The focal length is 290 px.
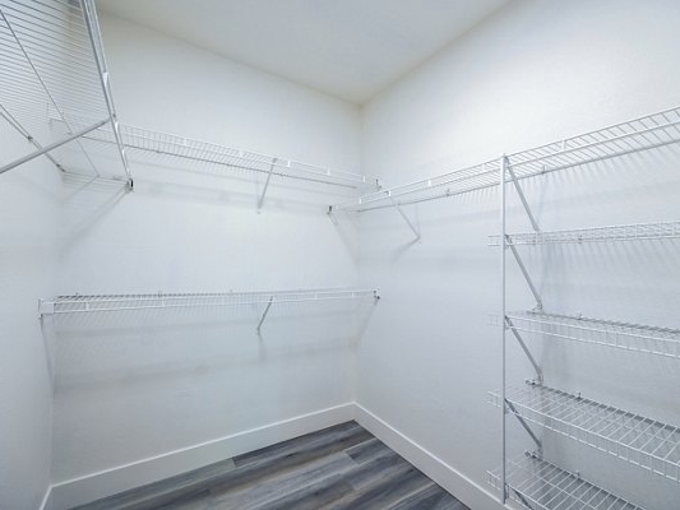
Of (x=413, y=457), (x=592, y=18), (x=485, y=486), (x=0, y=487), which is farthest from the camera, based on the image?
(x=413, y=457)

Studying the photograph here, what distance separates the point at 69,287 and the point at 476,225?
2228mm

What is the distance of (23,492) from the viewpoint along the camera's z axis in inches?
44.4

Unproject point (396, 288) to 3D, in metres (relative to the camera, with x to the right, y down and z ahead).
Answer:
(0.41, 0.25, 2.18)

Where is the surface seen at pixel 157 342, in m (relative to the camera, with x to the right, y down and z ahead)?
(-1.10, 0.52, 1.74)

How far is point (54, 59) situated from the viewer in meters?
1.17

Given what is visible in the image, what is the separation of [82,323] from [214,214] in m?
0.92

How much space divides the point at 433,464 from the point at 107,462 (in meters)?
1.88

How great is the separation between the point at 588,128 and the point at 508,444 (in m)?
1.52

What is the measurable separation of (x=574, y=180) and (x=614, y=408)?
3.06ft

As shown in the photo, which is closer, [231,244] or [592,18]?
[592,18]

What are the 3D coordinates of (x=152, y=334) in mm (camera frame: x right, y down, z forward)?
(-1123, 476, 1724)

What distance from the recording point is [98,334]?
5.19ft

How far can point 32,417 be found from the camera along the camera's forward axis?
120cm

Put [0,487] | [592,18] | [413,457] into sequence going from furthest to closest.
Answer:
[413,457]
[592,18]
[0,487]

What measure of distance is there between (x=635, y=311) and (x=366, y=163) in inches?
76.3

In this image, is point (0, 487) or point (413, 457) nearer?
point (0, 487)

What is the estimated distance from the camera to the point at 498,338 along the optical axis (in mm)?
1532

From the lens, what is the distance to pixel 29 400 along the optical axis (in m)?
1.17

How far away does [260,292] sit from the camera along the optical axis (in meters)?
2.03

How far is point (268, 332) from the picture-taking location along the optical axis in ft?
6.89

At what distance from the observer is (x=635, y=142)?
1127 millimetres
